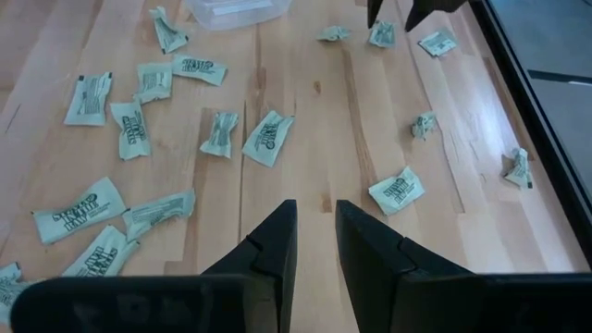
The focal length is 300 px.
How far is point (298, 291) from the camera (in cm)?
24.9
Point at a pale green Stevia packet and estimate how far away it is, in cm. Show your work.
Position in the image: (85, 114)
Opposite edges: (73, 96), (105, 100)
Span in pixels = sqrt((105 - 73)^2 + (100 - 96)^2) = 32 px
True span ≈ 3.2 cm
Depth = focal length * true span / span in pixels = 300 * 3.2 / 32 = 30.0 cm
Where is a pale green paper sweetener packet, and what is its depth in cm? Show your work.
Position in the image: (395, 192)
Opposite edges: (389, 177), (405, 205)
Span in pixels = sqrt((405 - 389)^2 + (205 - 177)^2) = 32 px
True span ≈ 3.2 cm
Depth = focal length * true span / span in pixels = 300 * 3.2 / 32 = 30.0 cm
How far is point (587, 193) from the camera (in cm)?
33.1
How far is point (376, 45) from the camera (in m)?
0.406
